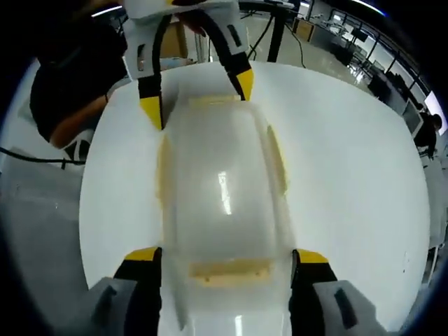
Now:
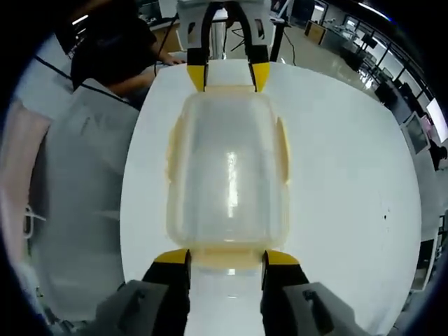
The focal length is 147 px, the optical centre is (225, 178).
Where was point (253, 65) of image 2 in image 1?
moved
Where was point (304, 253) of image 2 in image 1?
out of view
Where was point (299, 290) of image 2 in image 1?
on the gripper
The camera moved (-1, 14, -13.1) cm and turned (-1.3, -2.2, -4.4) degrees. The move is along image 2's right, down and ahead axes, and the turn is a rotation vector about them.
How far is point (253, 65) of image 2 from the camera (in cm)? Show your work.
In image 1: it moved, so can't triangulate
Depth: about 12.4 cm
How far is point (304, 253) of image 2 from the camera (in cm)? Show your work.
In image 1: out of view, so can't triangulate
Depth: about 18.6 cm
